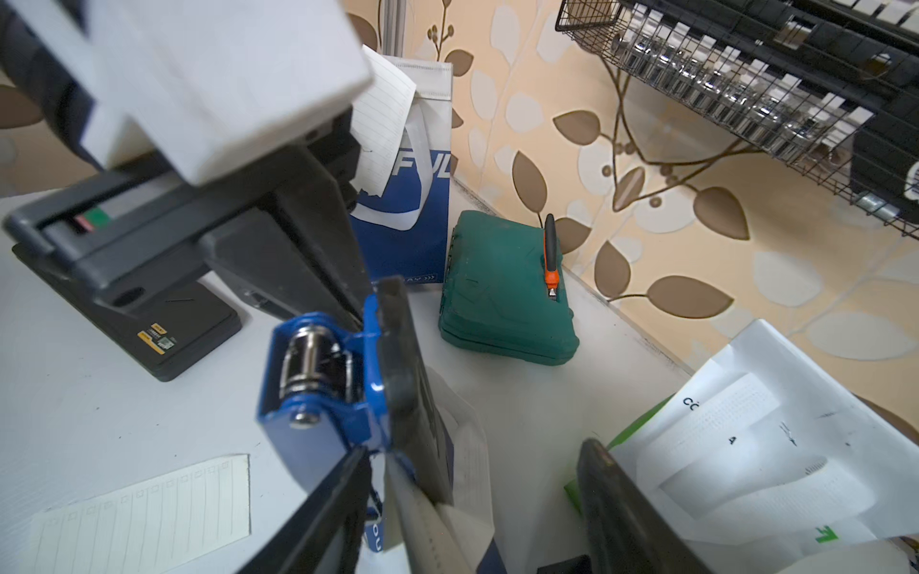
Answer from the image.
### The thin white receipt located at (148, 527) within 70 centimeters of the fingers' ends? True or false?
true

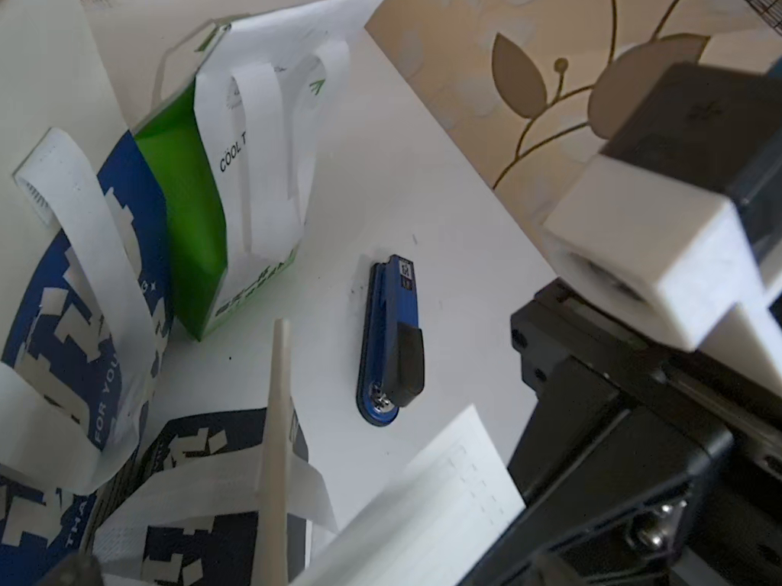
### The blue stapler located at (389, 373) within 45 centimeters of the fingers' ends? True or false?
true

